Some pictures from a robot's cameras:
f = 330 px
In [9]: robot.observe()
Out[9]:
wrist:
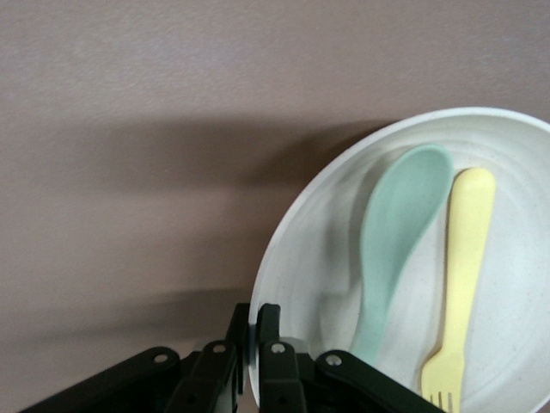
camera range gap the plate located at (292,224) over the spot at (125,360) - 3.0 cm
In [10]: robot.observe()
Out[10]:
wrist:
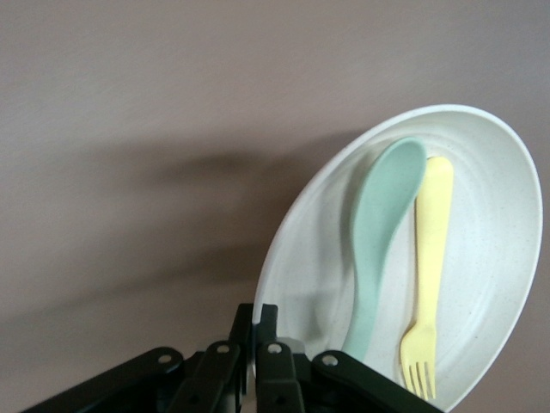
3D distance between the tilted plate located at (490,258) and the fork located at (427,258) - 4.9 cm
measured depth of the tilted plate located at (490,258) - 22.9 cm
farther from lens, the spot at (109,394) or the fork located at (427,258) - the fork located at (427,258)
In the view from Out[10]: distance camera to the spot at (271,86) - 23.0 cm
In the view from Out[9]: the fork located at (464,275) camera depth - 17.4 cm
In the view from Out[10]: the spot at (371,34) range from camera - 24.7 cm
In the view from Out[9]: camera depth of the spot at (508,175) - 16.0 cm
